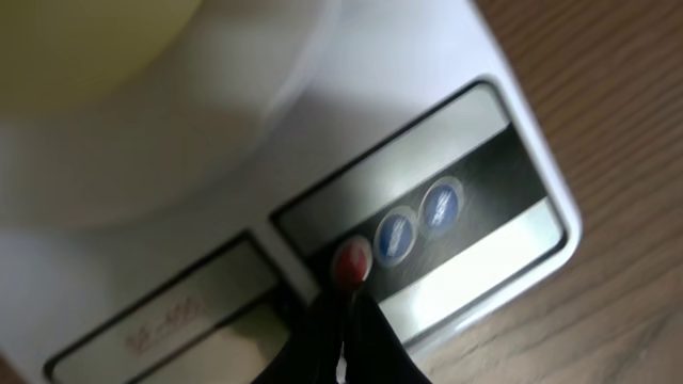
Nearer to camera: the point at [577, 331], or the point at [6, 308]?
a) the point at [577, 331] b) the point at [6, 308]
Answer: b) the point at [6, 308]
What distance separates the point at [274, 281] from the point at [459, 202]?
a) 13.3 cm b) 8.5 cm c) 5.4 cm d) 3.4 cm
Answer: c) 5.4 cm
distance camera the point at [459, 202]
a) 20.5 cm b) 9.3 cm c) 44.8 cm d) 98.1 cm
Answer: b) 9.3 cm
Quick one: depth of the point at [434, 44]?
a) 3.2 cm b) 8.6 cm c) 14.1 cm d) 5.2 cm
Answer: b) 8.6 cm
